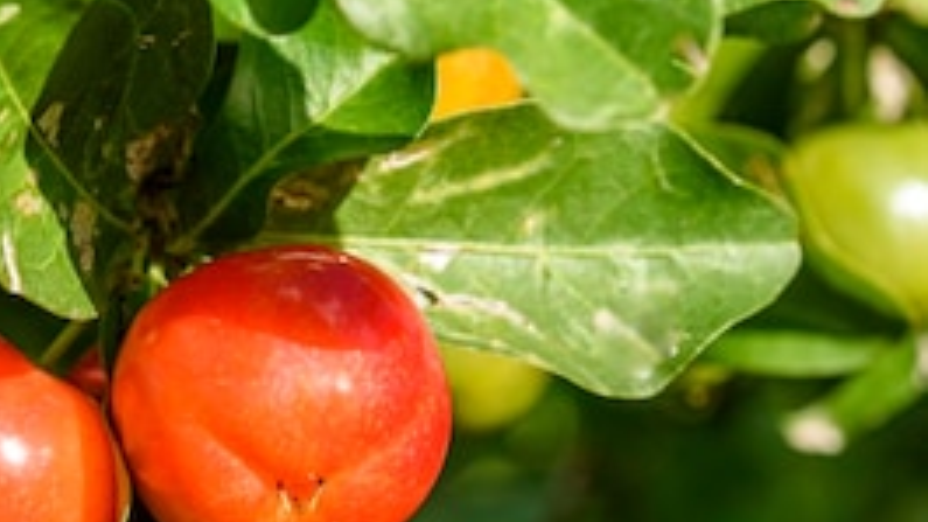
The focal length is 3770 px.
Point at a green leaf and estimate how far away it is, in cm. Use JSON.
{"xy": [569, 243], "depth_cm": 24.7}
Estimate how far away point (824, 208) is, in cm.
29.6
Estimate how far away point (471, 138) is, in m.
0.249
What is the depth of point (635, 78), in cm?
22.0
